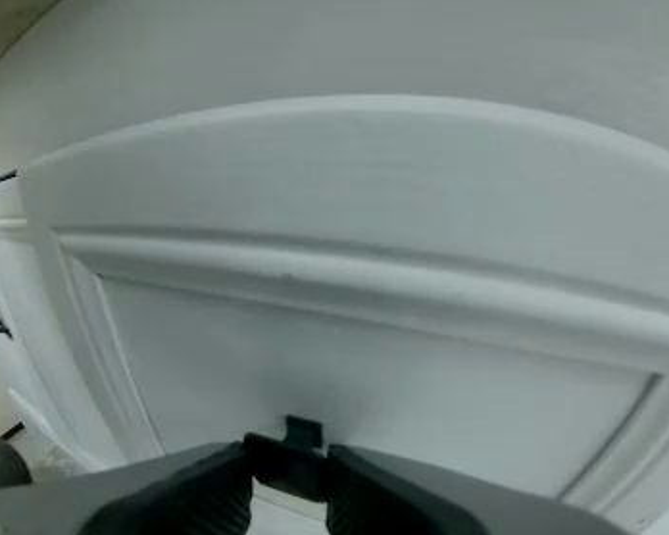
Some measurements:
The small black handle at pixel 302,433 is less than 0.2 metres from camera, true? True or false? True.
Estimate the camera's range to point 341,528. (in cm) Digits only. 8.0
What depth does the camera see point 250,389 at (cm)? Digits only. 12.2
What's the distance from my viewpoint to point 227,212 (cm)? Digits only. 9.5
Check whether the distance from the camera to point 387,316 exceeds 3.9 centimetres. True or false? True.
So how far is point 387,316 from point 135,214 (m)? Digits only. 0.108
